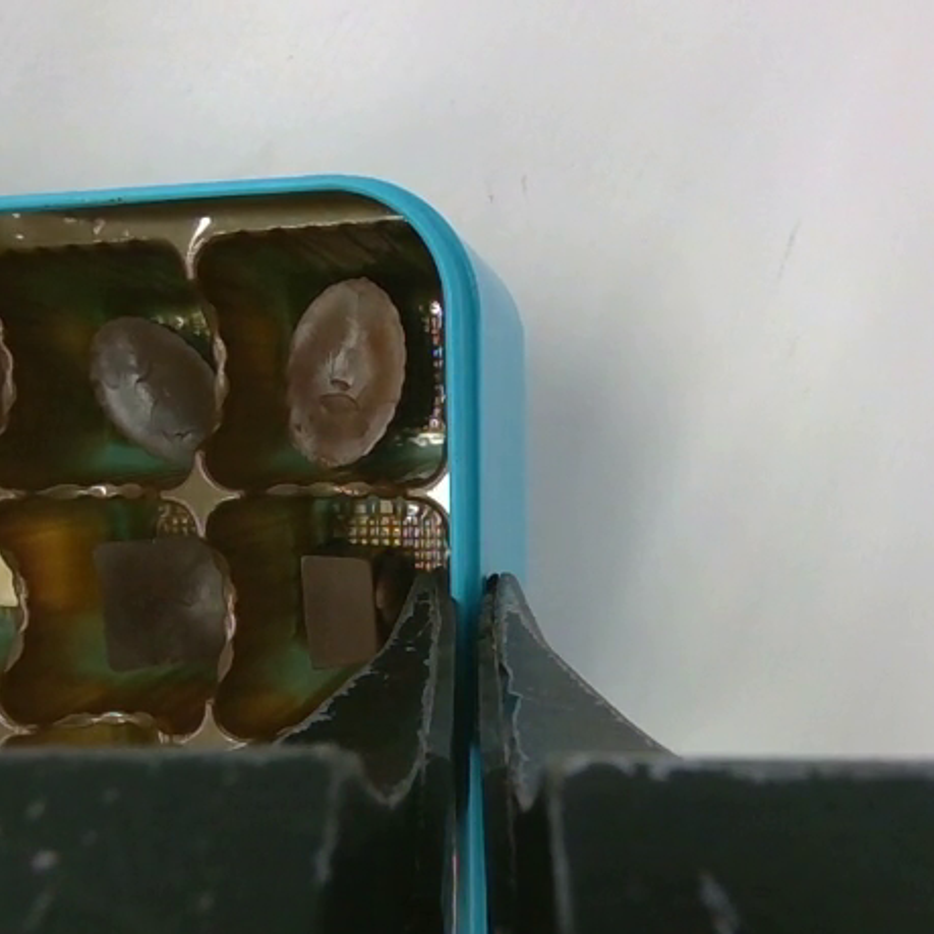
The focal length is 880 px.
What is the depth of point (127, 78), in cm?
25.9
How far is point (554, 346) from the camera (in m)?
0.265
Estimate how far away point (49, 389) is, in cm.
17.4
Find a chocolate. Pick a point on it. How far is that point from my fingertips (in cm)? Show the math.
Where the fingertips would meet: at (470, 590), depth ≈ 15.0 cm
Chocolate: at (348, 336), depth ≈ 16.0 cm
Forward = object depth − fingertip depth = 16.0 − 15.0 = 1.0 cm
Right of the fingertips ≈ -2.2 cm
Down from the fingertips ≈ -4.5 cm
Distance = √(forward² + right² + down²) = √(1.0² + (-2.2)² + (-4.5)²) = 5.1 cm
